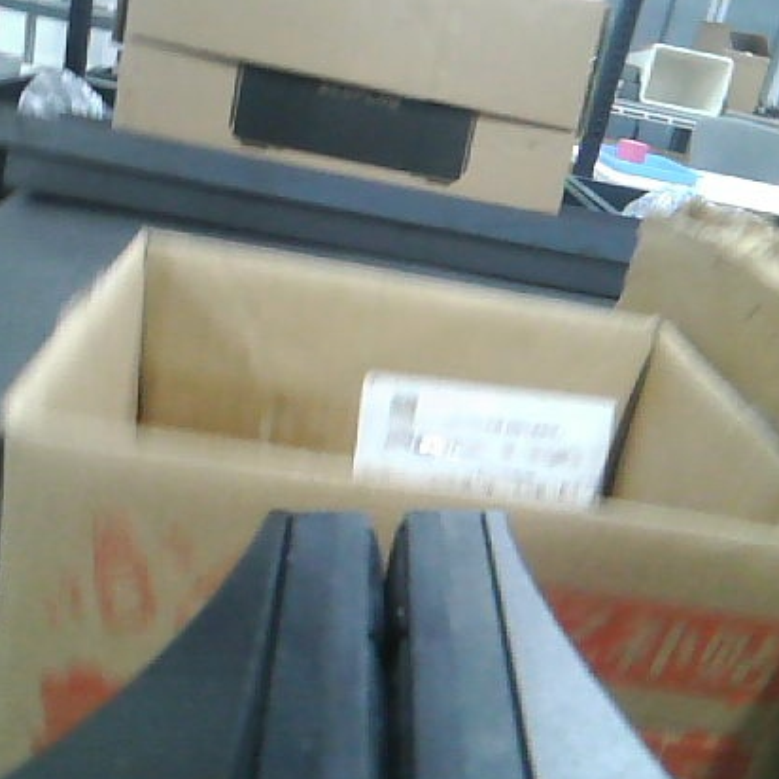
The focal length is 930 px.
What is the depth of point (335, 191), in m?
0.898
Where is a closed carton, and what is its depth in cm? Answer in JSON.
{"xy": [350, 65], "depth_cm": 94.1}
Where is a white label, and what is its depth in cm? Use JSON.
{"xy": [484, 441], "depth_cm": 34.4}
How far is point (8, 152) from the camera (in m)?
0.894
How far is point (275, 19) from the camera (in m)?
0.930
